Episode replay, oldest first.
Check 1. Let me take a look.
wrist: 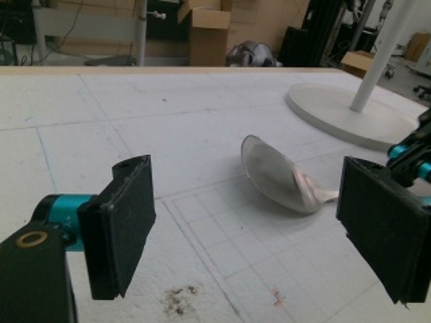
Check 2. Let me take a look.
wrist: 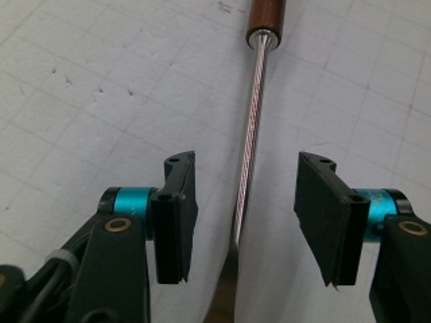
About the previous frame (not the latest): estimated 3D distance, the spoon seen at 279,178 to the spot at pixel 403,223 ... 14.5 centimetres.
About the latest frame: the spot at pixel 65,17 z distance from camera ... 15.3 centimetres.
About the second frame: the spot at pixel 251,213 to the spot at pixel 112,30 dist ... 11.7 centimetres.
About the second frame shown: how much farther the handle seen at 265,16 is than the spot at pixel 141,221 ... 7.0 centimetres.
